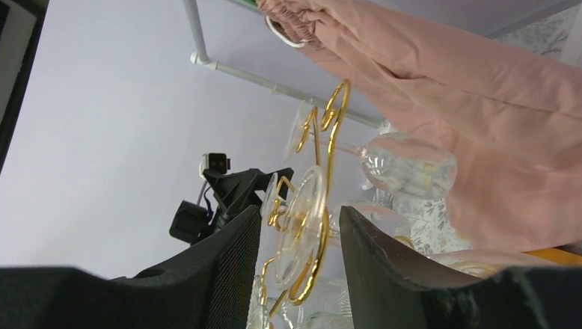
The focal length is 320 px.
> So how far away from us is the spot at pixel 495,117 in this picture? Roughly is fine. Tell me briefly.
The spot at pixel 495,117 lies at roughly 0.28 metres from the camera.
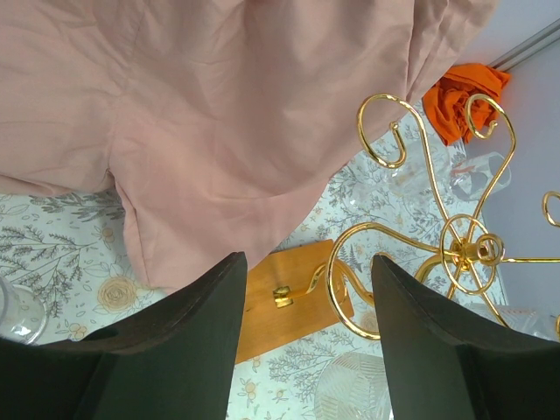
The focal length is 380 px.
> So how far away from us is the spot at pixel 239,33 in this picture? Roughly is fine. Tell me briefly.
The spot at pixel 239,33 lies at roughly 0.30 metres from the camera.
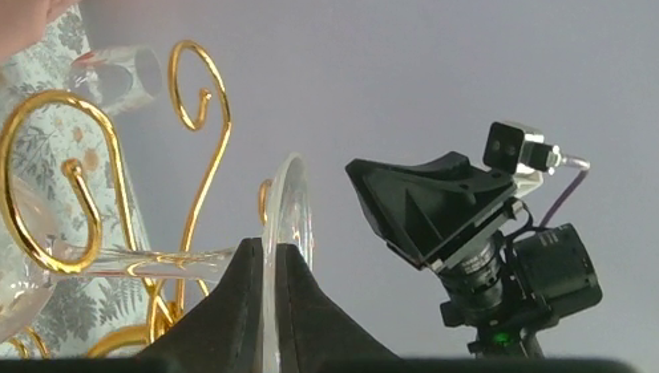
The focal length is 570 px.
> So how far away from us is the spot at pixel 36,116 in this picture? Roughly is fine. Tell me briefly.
The spot at pixel 36,116 lies at roughly 0.64 metres from the camera.
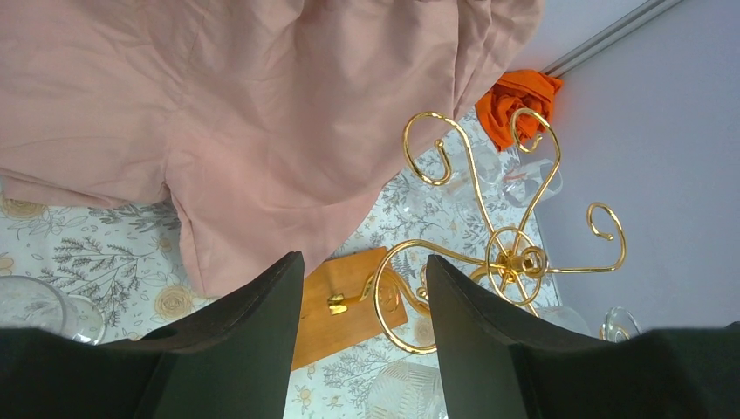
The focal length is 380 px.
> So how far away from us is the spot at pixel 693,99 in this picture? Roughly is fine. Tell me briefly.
The spot at pixel 693,99 lies at roughly 0.66 metres from the camera.
